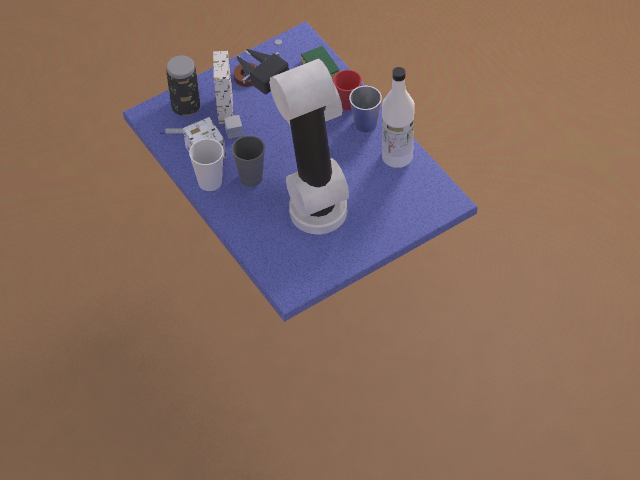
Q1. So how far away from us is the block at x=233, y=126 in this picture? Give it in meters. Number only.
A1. 4.1

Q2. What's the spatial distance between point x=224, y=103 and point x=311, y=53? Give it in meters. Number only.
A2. 0.3

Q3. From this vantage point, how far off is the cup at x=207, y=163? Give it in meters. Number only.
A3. 4.0

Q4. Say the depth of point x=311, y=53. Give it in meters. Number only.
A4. 4.2

